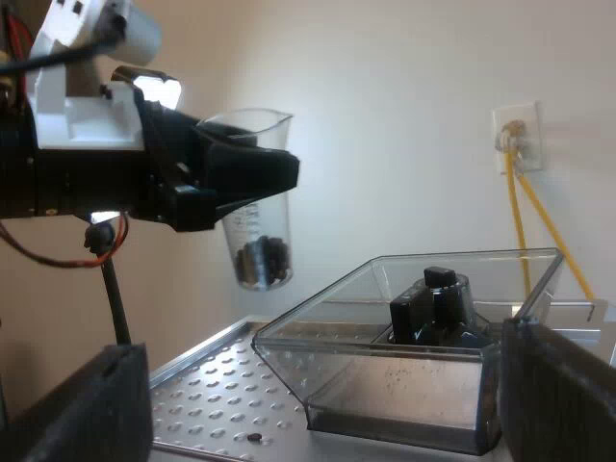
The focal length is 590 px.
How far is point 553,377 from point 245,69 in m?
1.300

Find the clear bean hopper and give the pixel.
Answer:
(404, 385)

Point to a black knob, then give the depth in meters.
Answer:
(438, 298), 0.346 meters

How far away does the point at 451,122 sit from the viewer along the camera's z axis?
107.5 centimetres

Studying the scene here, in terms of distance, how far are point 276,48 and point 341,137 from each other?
0.794ft

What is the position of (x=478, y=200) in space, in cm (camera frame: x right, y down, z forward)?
(29.5, -7.5, 107.3)

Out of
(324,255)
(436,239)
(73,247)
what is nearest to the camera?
(436,239)

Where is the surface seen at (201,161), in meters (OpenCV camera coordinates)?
(-0.062, -0.043, 0.315)

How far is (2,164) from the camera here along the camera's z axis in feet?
0.928

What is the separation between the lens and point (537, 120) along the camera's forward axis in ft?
3.256

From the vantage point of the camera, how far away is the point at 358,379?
0.969 feet

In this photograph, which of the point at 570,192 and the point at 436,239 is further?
the point at 436,239

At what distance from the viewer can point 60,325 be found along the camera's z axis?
203.5 cm

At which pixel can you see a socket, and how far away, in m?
[515,135], 1.007 m

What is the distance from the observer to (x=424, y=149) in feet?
3.650

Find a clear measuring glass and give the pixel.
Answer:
[258,221]

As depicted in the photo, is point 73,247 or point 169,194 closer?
point 169,194

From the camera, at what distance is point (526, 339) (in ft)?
0.323

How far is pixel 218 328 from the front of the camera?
151.2 centimetres

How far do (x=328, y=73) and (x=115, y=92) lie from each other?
3.021 feet

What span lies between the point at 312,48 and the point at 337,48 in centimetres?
6.0
